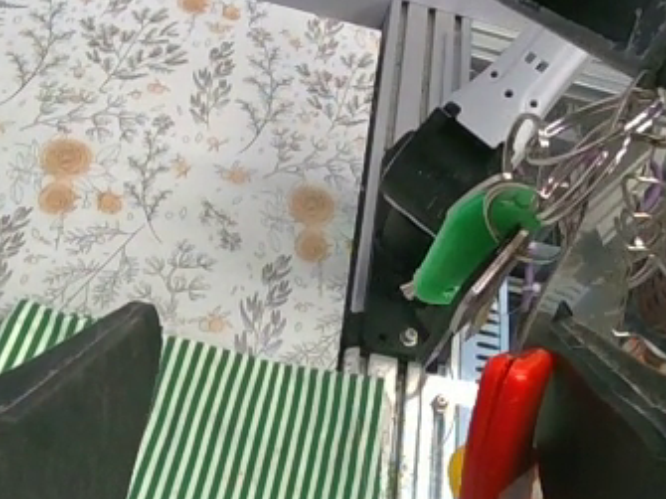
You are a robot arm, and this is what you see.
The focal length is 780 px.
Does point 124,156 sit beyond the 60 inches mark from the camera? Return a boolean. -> False
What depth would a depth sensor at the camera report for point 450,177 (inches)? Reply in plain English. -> It's about 20.5 inches away.
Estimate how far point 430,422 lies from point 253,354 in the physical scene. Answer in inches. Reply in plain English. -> Just about 5.5 inches.
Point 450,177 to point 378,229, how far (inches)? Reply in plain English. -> Close to 4.6 inches.
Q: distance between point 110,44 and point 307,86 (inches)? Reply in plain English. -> That's roughly 7.2 inches.
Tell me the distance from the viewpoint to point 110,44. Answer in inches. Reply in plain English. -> About 27.7 inches.
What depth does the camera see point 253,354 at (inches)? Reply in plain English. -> Roughly 22.5 inches.
